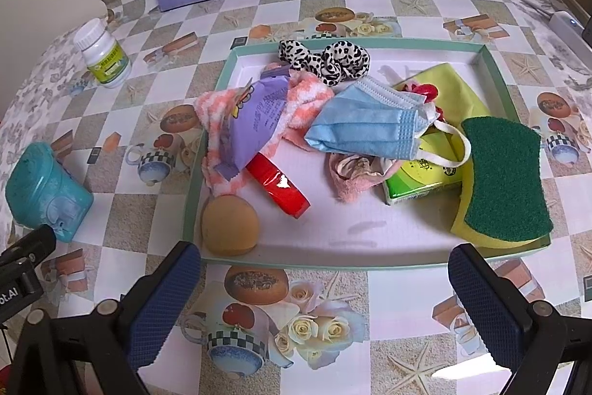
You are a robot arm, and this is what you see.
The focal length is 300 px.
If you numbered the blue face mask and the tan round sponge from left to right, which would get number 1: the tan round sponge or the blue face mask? the tan round sponge
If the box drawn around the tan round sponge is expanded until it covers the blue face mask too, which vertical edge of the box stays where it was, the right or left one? left
